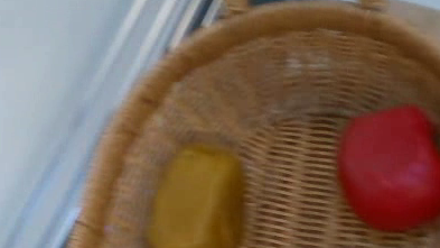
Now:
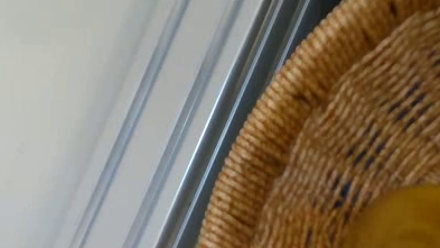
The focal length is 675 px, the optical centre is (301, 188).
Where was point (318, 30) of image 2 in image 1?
[151, 70]
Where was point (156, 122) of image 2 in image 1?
[73, 148]
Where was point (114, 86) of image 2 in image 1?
[49, 129]
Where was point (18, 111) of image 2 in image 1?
out of view
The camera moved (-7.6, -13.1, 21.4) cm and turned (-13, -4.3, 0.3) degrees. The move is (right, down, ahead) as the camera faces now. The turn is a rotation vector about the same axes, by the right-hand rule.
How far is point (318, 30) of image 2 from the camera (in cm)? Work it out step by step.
Same point in image 1: (151, 70)
Lens distortion: small
Without the rotation = (151, 70) rotated by (13, 4.3, -0.3) degrees = (194, -94)
Shift in x = 194 - 318 = -124 px
Pixels from centre = 194 - 301 = -107 px
Depth = (focal length * move right - pixels from centre * move ahead) / shift = (675 * (-7.6) - (-107) * 21.4) / (-124) = (-5130 - (-2289.8)) / (-124) = -2840.2 / (-124) = 22.9 cm
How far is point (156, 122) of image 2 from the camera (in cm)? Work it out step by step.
Same point in image 1: (73, 148)
Lens distortion: small
Without the rotation = (73, 148) rotated by (13, 4.3, -0.3) degrees = (120, -7)
Shift in y = -7 - 122 = -129 px
Pixels from centre = -7 - 188 = -195 px
Depth = (focal length * move down - pixels from centre * move ahead) / shift = (675 * (-13.1) - (-195) * 21.4) / (-129) = (-8842.5 - (-4173)) / (-129) = -4669.5 / (-129) = 36.2 cm
